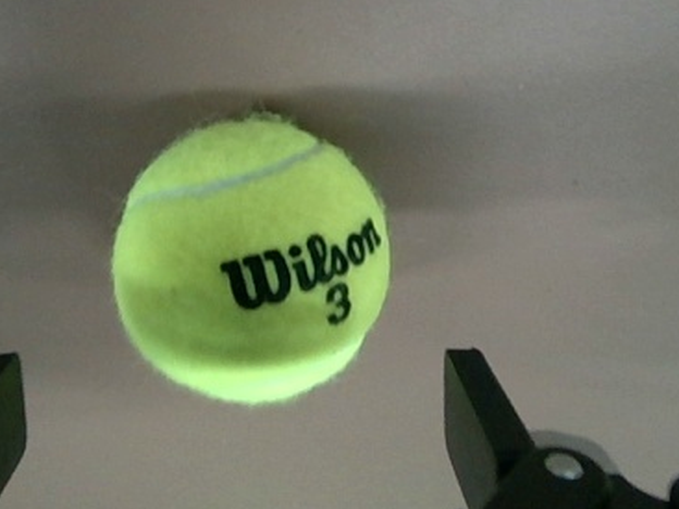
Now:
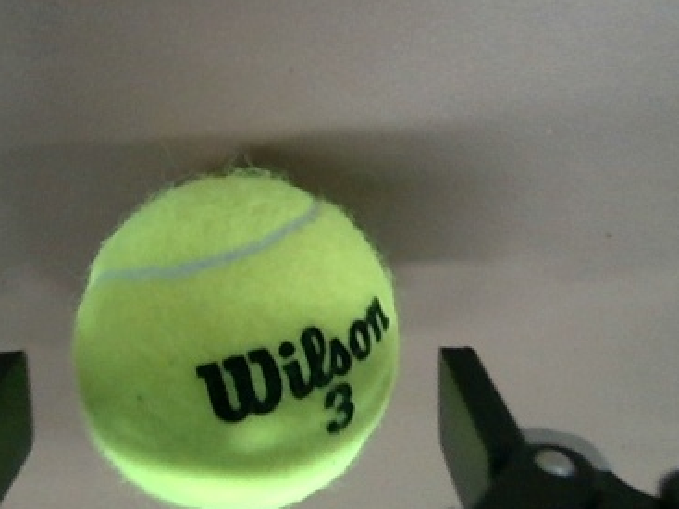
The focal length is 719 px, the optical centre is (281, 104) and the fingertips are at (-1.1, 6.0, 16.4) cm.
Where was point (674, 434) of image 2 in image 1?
[637, 373]
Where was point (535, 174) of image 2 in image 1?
[509, 125]
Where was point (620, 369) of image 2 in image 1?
[587, 307]
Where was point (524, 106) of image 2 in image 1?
[498, 64]
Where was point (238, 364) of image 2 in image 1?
[255, 261]
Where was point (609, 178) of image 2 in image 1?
[574, 129]
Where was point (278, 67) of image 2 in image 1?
[288, 28]
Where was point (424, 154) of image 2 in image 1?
[413, 106]
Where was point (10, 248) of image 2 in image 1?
[50, 190]
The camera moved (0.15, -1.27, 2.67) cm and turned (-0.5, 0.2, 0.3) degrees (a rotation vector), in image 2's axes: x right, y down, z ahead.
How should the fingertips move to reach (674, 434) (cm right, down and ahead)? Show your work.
Same point in image 1: (637, 373)
Lens distortion: small
With the camera's turn undone = (637, 373) rotated by (0.5, -0.2, -0.3) degrees = (634, 364)
Disparity in y = 364 - 434 = -70 px
Pixels from centre = 364 - 104 = 260 px
Depth = (focal length * move down - pixels from centre * move ahead) / disparity = (719 * (-1.27) - 260 * 2.67) / (-70) = (-913.13 - 694.2) / (-70) = -1607.33 / (-70) = 23.0 cm
Right of the camera: about 12.7 cm
Down from the camera: about 10.7 cm
From the fingertips = (right, down, depth) - fingertips = (12.7, 10.7, 23.0) - (-1.1, 6.0, 16.4) = (13.8, 4.7, 6.6) cm
Between the fingers? no
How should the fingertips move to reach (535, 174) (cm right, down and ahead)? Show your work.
Same point in image 1: (509, 125)
Lens distortion: small
With the camera's turn undone = (509, 125) rotated by (0.5, -0.2, -0.3) degrees = (506, 118)
Disparity in y = 118 - 174 = -56 px
Pixels from centre = 118 - 104 = 14 px
Depth = (focal length * move down - pixels from centre * move ahead) / disparity = (719 * (-1.27) - 14 * 2.67) / (-56) = (-913.13 - 37.38) / (-56) = -950.51 / (-56) = 17.0 cm
Right of the camera = (x - centre x) * depth / focal length = (535 - 281) * 17.0 / 719 = 6.0 cm
Down from the camera = (y - centre y) * depth / focal length = (174 - 104) * 17.0 / 719 = 1.7 cm
From the fingertips = (right, down, depth) - fingertips = (6.0, 1.7, 17.0) - (-1.1, 6.0, 16.4) = (7.1, -4.3, 0.6) cm
Between the fingers? no
